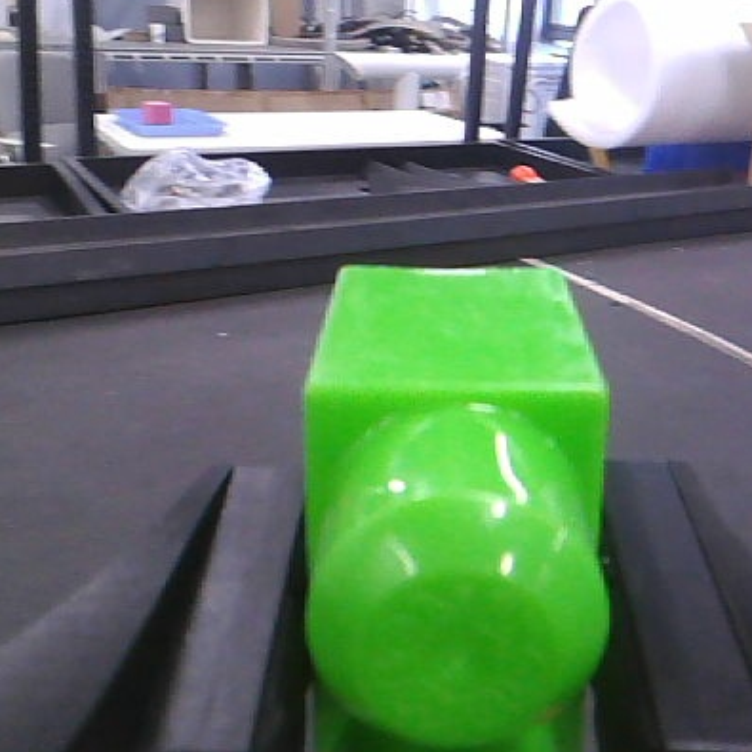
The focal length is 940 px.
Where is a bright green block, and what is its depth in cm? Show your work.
Pixel: (457, 393)
Endpoints: (307, 512), (600, 512)
Size in the image = 600 - 307 = 293 px
Real size ≈ 3.2 cm
Depth = focal length * real size / size in the image = 940 * 3.2 / 293 = 10.3 cm
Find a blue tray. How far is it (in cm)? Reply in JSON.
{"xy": [195, 122], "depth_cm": 225.5}
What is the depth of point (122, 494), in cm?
68.7
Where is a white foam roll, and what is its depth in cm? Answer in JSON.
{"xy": [665, 65], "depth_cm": 175.4}
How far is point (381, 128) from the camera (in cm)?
254.6
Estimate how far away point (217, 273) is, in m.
1.081
